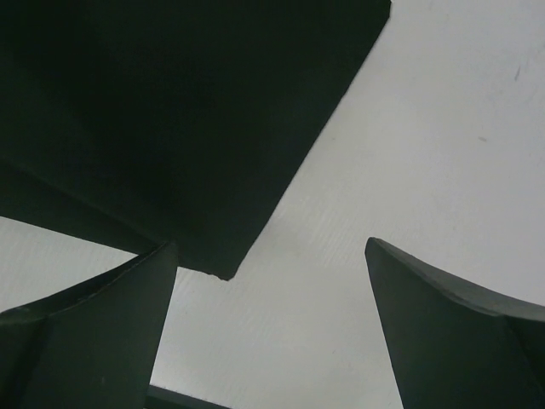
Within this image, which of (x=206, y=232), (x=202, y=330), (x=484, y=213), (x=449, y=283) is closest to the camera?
(x=449, y=283)

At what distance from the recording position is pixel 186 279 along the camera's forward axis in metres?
0.266

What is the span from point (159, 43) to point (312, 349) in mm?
283

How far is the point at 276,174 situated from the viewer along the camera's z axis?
238 millimetres

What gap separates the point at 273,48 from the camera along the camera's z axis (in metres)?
0.211

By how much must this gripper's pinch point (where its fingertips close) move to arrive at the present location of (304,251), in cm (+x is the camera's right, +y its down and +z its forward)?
(2.8, 2.0, 14.1)

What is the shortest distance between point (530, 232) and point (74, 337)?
0.446 m

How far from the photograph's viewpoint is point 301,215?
0.282m

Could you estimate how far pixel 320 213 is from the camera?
286 millimetres

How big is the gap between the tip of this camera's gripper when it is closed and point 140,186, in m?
0.097

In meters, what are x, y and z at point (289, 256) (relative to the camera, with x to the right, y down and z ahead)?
(0.014, 0.041, 0.288)

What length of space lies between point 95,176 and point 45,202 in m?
0.042

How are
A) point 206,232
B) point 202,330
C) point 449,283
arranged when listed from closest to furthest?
point 449,283
point 206,232
point 202,330

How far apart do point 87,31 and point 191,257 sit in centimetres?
14.4

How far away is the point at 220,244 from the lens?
0.765ft

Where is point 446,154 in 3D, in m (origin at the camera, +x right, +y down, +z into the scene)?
(0.163, -0.051, 0.311)

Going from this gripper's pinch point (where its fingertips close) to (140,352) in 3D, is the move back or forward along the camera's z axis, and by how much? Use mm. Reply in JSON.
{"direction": "back", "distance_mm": 40}

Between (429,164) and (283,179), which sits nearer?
(283,179)

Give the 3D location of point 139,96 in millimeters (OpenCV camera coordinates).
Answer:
(-77, -64, 189)

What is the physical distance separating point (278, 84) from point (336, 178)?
0.099 meters

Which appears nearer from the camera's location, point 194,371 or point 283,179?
point 283,179

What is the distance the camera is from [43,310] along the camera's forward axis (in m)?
0.075

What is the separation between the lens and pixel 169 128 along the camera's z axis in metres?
0.199

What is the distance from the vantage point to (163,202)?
8.09 inches

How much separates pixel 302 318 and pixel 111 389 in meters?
0.233

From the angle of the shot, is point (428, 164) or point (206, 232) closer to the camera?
point (206, 232)

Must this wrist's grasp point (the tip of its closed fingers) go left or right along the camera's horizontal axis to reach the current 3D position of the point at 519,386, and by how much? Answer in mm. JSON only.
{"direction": "right", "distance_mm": 47}
